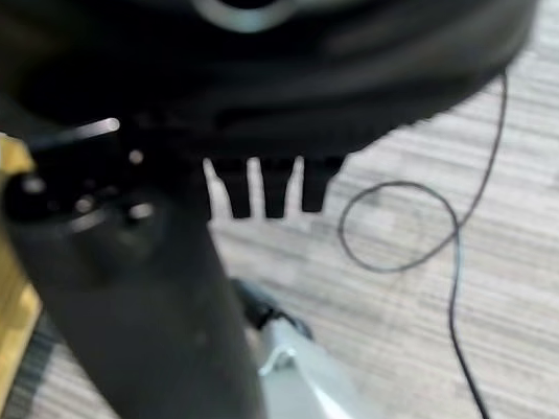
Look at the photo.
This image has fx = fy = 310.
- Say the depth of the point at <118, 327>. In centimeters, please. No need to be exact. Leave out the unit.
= 6
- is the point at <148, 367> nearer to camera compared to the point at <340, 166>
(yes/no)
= Yes
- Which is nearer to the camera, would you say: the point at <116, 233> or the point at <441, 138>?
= point at <116, 233>
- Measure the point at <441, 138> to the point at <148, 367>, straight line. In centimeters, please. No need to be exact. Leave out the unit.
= 58
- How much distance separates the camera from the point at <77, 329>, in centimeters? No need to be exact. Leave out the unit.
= 6
